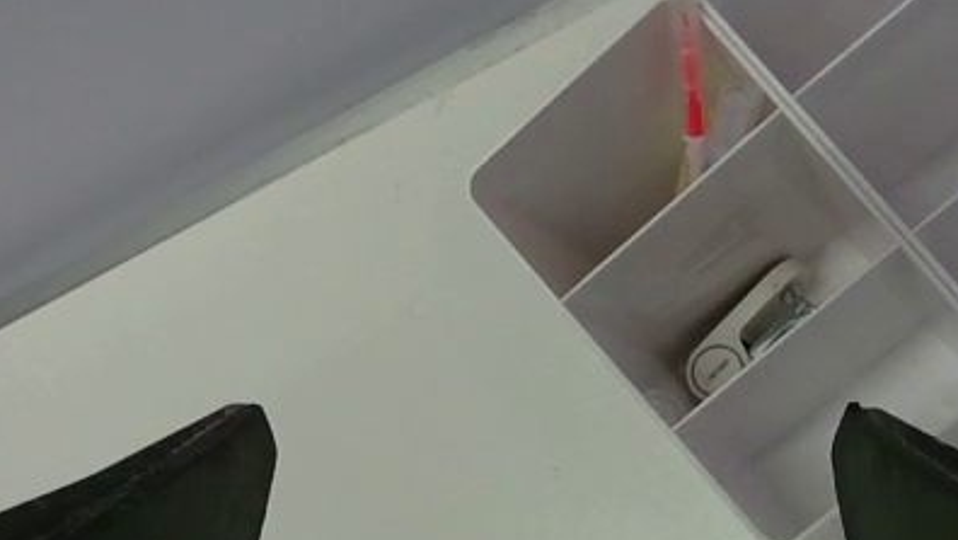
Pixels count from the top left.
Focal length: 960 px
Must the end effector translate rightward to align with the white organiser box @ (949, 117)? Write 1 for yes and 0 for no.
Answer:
1
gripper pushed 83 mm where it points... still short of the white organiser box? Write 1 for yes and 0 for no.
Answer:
1
